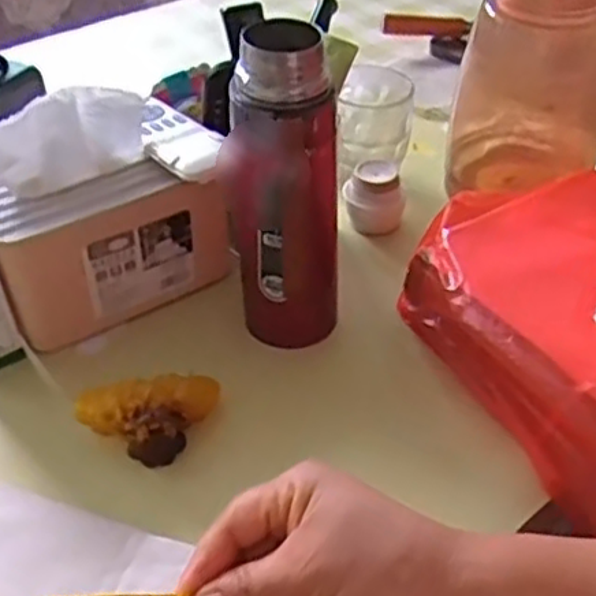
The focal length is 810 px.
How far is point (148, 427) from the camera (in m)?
0.486
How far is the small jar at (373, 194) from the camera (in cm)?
67.4
